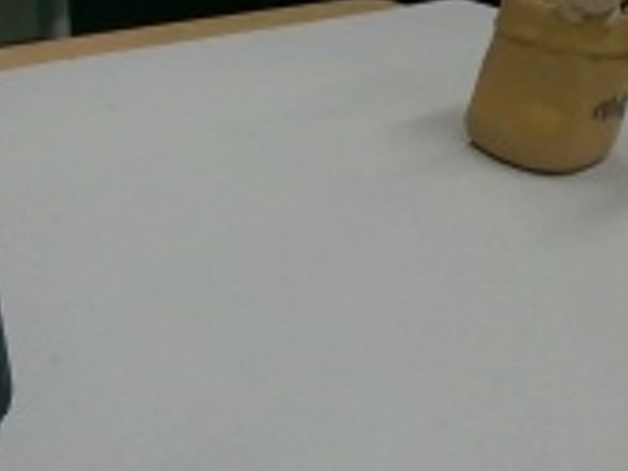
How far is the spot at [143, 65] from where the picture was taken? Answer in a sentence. It's 49.3 cm away.
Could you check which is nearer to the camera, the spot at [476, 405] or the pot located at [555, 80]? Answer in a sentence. The spot at [476, 405] is nearer the lens.
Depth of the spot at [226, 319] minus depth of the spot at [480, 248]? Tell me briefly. Roughly -6.1 cm.
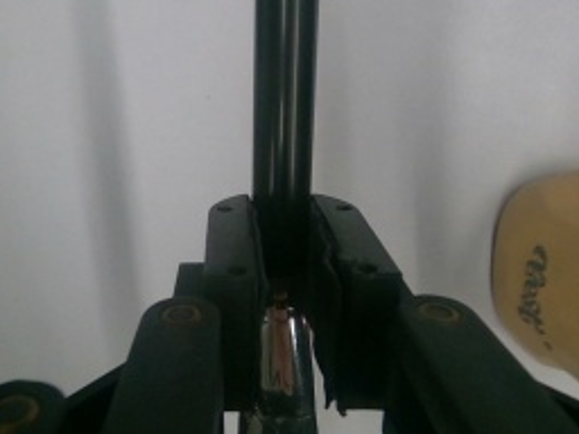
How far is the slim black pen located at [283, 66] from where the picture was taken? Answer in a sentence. It's 8.2 cm away.
